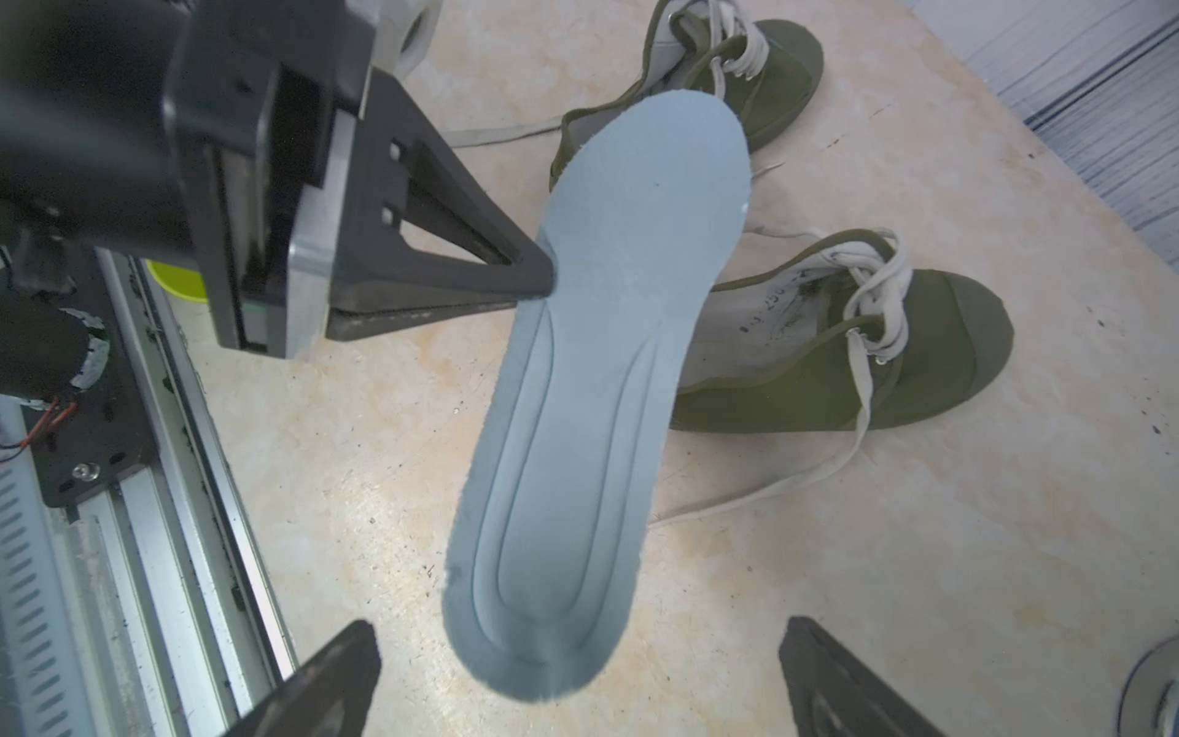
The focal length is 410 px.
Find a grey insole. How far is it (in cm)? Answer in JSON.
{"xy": [645, 213], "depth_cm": 16.0}
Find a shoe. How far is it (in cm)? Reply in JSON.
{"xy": [722, 54], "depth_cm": 27.9}
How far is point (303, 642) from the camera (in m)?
0.27
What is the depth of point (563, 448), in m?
0.14
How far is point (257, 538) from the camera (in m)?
0.28
